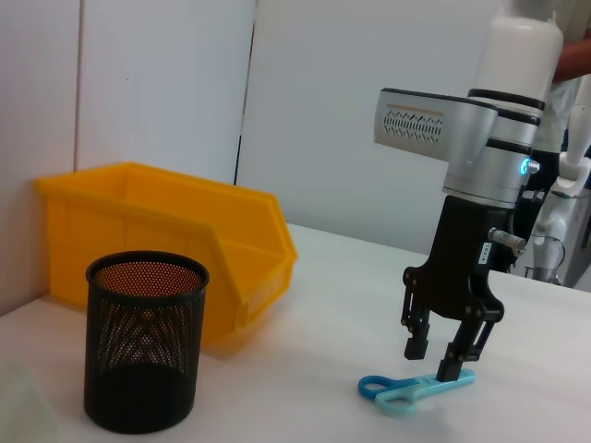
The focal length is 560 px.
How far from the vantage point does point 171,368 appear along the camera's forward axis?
38.3 centimetres

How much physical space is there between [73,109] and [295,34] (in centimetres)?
44.0

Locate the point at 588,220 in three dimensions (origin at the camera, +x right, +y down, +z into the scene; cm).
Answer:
(124.9, -1.5, 237.3)

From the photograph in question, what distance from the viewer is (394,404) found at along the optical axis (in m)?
0.459

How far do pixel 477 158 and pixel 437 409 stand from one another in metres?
0.212

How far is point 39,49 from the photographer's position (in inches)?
19.17

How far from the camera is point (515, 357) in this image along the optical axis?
576mm

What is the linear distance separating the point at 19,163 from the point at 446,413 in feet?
1.377

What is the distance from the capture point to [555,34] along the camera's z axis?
384 mm

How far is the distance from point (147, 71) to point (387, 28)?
1.247 feet

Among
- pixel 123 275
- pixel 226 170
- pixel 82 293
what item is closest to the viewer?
pixel 123 275

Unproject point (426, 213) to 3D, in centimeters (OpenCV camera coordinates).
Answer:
(21.7, -1.6, 89.3)

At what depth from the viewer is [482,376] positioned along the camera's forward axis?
20.81 inches

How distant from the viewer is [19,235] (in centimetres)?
51.6

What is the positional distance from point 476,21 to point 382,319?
462 mm

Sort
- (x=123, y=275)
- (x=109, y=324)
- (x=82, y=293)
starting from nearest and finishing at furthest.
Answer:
(x=109, y=324), (x=123, y=275), (x=82, y=293)

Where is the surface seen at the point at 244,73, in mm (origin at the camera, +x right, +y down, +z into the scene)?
(-72, -241, 903)

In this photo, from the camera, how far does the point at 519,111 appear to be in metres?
0.385

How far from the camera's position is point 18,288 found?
529 millimetres

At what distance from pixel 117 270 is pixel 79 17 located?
0.258 m

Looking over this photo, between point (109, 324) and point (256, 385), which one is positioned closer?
point (109, 324)

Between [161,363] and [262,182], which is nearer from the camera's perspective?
[161,363]

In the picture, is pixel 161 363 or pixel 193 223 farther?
pixel 193 223
